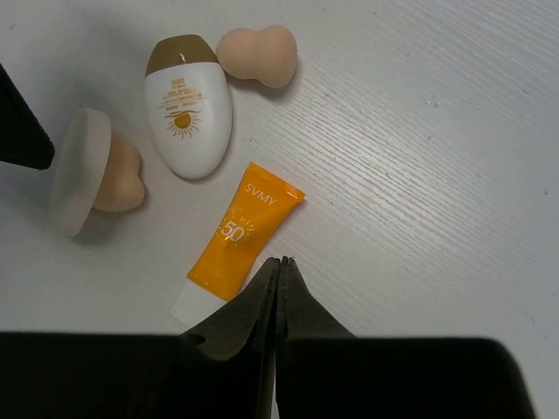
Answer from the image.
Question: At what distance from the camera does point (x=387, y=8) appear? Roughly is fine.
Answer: 0.28 metres.

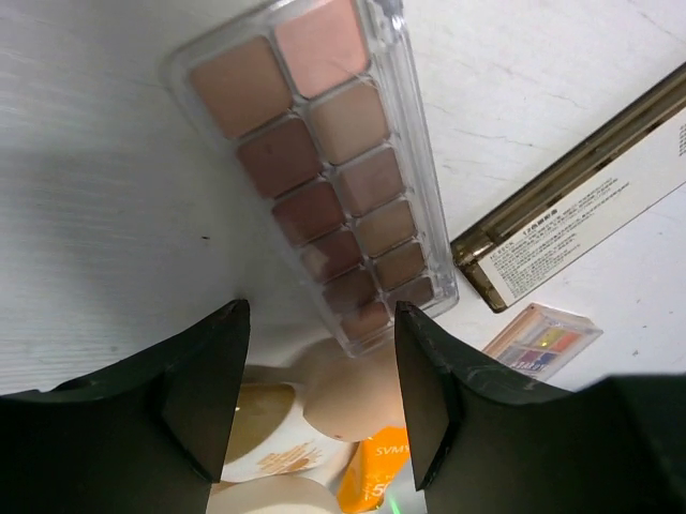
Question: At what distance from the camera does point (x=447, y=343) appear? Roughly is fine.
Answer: 0.10 metres.

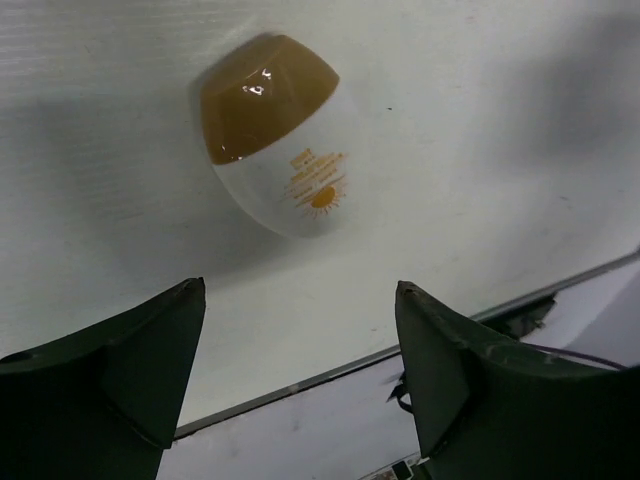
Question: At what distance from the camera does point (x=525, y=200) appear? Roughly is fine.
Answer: 0.29 metres.

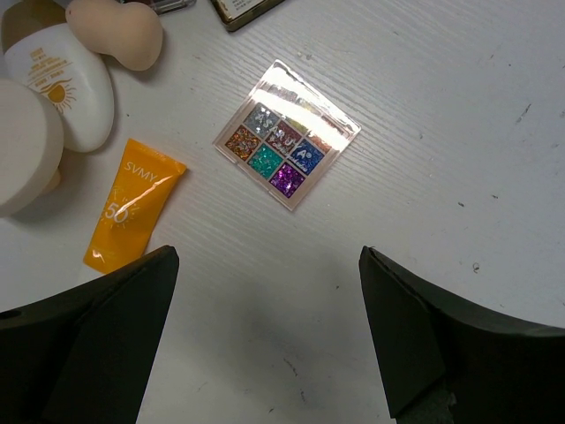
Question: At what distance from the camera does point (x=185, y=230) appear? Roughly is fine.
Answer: 0.24 metres.

